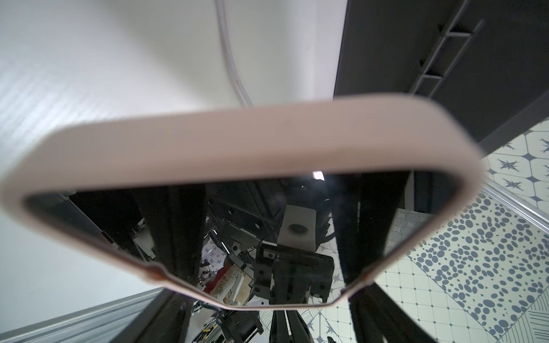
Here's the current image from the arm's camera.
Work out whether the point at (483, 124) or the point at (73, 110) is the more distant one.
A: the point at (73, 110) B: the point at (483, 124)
B
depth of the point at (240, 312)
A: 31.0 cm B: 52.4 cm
B
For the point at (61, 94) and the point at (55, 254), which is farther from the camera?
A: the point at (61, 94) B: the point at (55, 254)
B
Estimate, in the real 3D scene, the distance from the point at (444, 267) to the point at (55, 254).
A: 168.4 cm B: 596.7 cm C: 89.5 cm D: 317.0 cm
C
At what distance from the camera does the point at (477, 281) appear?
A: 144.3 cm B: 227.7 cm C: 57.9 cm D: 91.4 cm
C
